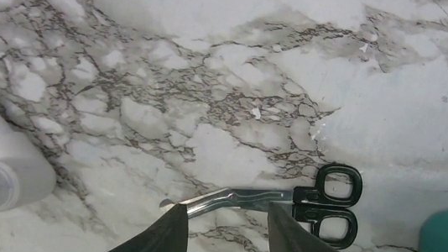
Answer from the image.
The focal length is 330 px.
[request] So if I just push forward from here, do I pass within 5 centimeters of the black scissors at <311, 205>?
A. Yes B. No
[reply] B
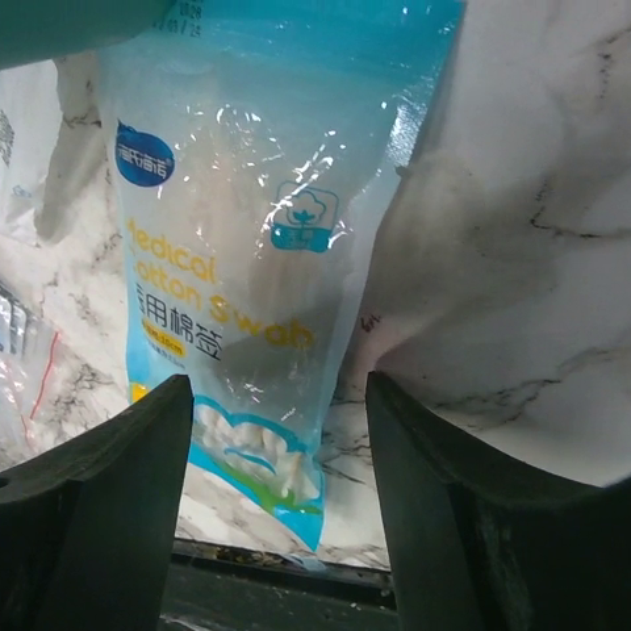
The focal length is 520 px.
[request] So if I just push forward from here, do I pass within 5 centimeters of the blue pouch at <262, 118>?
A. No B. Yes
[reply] A
